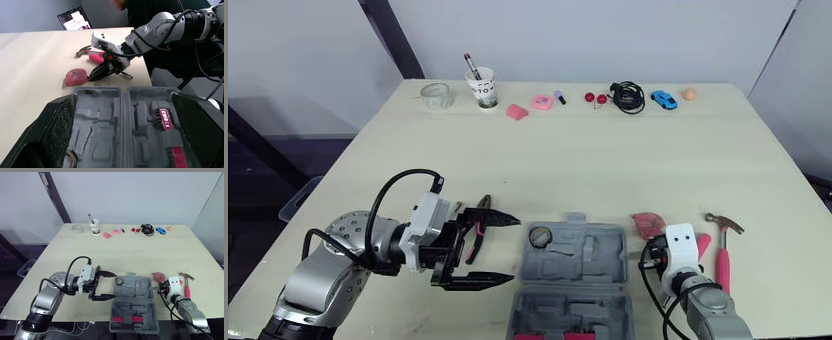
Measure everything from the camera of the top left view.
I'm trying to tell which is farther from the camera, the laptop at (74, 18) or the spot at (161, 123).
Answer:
The laptop at (74, 18)
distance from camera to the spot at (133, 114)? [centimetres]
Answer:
26.4 cm
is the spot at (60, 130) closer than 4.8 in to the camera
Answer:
Yes
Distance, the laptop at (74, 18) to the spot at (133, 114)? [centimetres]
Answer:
96.0 cm
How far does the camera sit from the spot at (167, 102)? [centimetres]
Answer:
28.0 cm
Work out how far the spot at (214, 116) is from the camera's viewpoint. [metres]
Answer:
0.062 m
